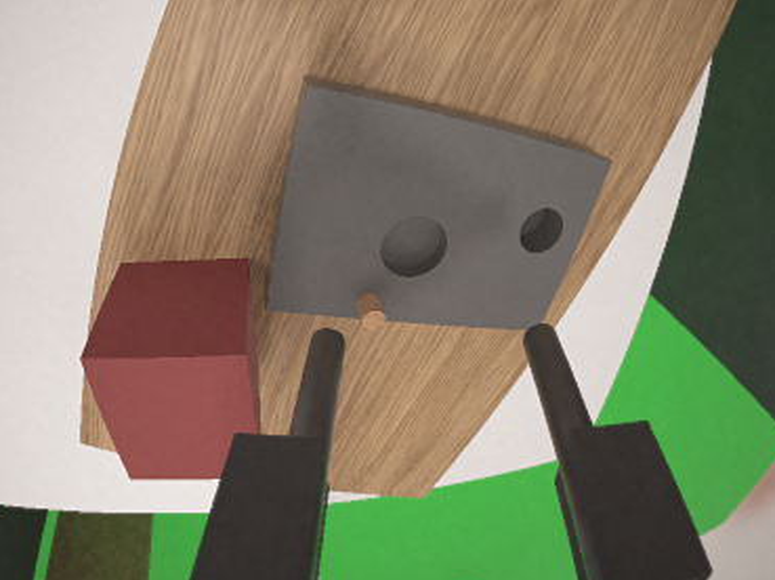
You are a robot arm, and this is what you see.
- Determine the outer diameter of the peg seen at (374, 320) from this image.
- 1.2 centimeters.
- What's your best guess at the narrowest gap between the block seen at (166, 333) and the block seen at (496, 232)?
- 0.8 centimeters.
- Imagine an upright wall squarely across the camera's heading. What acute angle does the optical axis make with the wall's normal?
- 54°.
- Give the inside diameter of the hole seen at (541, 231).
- 2.8 centimeters.
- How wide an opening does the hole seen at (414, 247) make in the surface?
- 3.6 centimeters.
